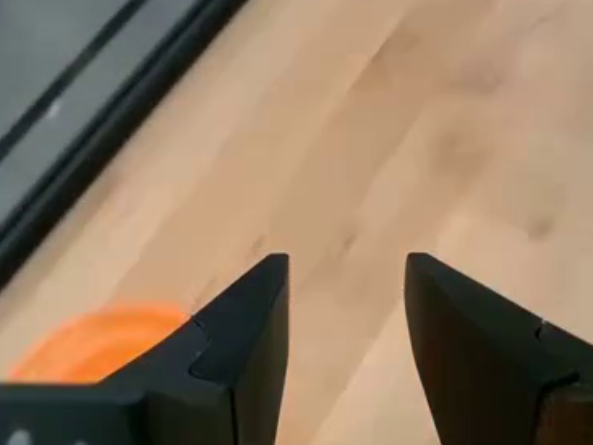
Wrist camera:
Query: In the direction the fingers point, how far is the small orange plate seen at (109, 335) ahead of the jaws? [cm] Just the number.
Result: 13.5
Query: Looking at the wrist feed, should the fingers be moved up or down to point at the small orange plate?
Result: down
Query: Tell me the sideways distance I'd have to cover to line up with the small orange plate. [cm]
Result: left: 11.0
